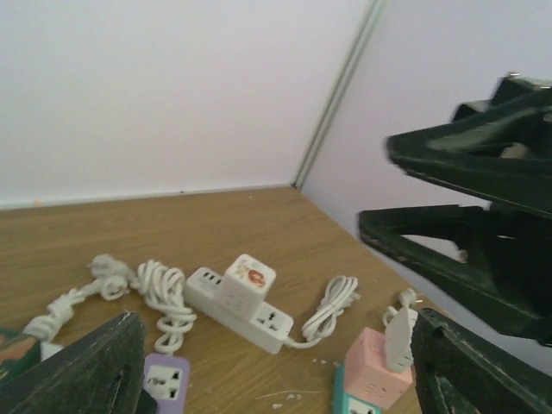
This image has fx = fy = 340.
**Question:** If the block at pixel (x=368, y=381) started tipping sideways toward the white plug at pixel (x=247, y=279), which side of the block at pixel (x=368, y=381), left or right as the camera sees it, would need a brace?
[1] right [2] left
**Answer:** 2

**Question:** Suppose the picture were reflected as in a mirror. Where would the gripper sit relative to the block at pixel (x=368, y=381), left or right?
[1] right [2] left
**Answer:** 1

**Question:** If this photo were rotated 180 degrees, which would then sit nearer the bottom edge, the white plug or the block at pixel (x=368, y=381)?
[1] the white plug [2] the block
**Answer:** 1

